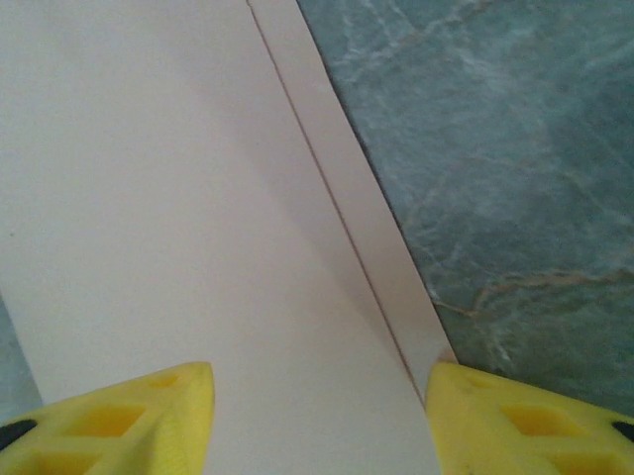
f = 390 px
how much left or right till im lined up with the folder located at (149,198)
=> left by 6.3 centimeters
wrist camera vertical offset from the tool axis to the folder located at (149,198)
=> up by 2.3 centimeters
How far in the gripper's pointing direction does the folder located at (149,198) lie beyond the fingertips?
=> 6.4 centimeters
